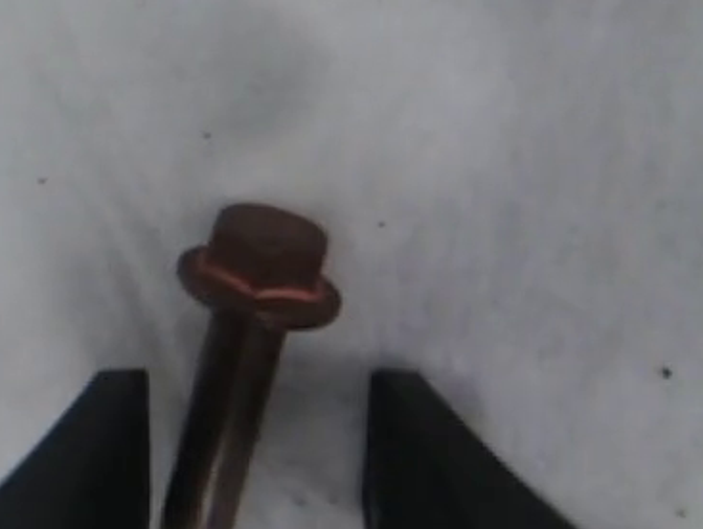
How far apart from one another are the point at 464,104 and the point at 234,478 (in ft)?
0.185

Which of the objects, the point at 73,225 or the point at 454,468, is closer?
the point at 454,468

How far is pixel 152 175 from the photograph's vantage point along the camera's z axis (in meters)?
0.128

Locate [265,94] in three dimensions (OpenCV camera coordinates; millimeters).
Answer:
(-11, -22, 123)

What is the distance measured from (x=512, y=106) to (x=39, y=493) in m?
0.071

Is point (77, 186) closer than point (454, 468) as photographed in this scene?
No

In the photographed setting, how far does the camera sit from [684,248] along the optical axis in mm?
119

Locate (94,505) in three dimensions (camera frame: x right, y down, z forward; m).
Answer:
(-0.023, 0.022, 0.087)

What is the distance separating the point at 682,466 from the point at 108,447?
0.236 ft

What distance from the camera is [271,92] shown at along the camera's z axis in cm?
12.3

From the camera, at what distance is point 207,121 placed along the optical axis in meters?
0.125

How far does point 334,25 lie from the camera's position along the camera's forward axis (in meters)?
0.120

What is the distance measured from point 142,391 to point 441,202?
0.145 ft

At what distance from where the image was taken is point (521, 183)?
121 millimetres

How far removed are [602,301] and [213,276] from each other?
0.158 feet

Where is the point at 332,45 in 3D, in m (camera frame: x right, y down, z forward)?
(-0.002, -0.028, 0.121)

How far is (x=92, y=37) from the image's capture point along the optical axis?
12.6 cm

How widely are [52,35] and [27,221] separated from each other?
0.027 m

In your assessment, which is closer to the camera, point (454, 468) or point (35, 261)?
point (454, 468)

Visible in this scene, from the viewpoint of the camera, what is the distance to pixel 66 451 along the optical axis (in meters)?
0.093

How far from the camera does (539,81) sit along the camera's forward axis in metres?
0.118
